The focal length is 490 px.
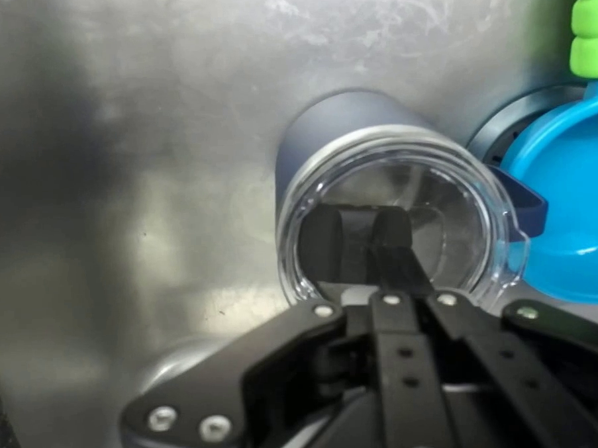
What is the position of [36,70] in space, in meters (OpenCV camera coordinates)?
(-0.141, -0.083, 0.263)

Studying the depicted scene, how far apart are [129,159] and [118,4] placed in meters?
0.082

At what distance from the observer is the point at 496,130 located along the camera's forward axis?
271 millimetres

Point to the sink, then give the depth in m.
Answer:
(83,264), 0.312 m

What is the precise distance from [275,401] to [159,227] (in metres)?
0.216

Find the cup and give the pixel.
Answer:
(327,128)

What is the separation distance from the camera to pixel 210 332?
335 millimetres

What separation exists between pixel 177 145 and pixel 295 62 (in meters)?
0.082

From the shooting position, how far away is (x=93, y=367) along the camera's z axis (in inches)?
13.66

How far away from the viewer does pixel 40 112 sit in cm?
27.2

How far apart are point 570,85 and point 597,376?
0.692 ft

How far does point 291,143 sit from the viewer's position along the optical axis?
24.5cm

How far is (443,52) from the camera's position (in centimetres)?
25.7

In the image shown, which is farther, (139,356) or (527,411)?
(139,356)

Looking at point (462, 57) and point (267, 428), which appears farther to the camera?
point (462, 57)

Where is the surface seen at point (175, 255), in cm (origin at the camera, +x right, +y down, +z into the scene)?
(-7.9, 2.0, 31.0)

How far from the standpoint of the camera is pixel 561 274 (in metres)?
0.288

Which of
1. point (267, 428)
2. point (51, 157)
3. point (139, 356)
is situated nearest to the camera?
point (267, 428)

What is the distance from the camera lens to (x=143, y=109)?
0.891 ft
